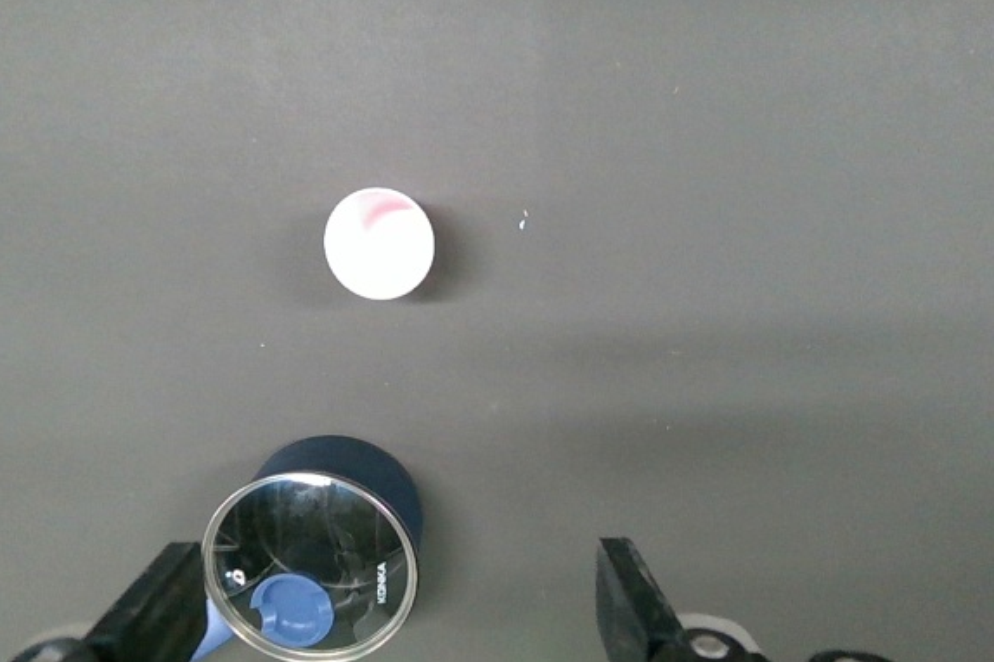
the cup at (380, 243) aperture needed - 7.7 centimetres
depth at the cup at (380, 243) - 47.8 centimetres
